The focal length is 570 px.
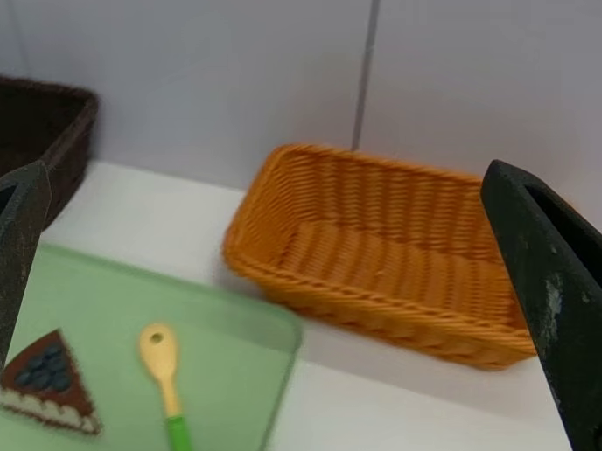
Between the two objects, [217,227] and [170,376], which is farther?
[217,227]

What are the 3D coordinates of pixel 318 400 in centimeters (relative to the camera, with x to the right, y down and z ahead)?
(1.3, 14.8, 49.4)

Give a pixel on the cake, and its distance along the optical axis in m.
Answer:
(48, 385), 0.427 m

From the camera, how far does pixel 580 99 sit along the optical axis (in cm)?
51.7

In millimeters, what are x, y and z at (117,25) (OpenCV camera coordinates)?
(-195, -214, 577)

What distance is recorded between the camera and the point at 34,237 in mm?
106

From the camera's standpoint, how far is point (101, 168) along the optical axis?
71.4 centimetres

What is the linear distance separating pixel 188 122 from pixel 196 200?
0.310 feet

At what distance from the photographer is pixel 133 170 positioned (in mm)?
713

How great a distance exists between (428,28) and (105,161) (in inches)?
17.17

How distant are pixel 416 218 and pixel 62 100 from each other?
0.429m

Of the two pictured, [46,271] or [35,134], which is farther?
[35,134]

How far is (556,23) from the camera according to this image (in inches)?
18.81

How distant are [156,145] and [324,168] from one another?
21.5cm

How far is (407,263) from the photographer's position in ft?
1.978

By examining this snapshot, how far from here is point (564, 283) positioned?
0.095 meters

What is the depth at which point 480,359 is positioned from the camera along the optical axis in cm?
51.3

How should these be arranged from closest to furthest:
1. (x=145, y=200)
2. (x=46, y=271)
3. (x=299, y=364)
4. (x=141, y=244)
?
(x=299, y=364) → (x=46, y=271) → (x=141, y=244) → (x=145, y=200)
